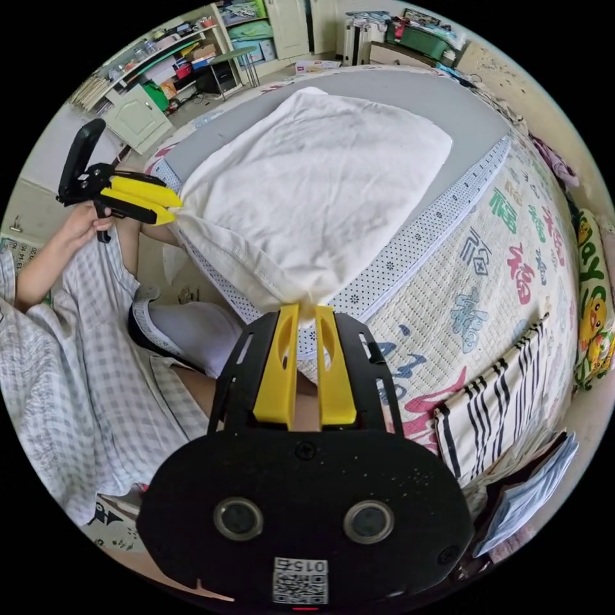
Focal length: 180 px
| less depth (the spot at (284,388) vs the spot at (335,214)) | The spot at (284,388). |
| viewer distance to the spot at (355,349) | 0.085 m. |
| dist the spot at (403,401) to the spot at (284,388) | 0.219 m. |
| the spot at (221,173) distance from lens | 0.192 m. |
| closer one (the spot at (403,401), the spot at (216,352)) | The spot at (403,401). |
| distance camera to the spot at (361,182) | 0.180 m. |
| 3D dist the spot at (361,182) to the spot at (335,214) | 0.059 m. |
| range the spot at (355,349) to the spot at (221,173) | 0.281 m. |
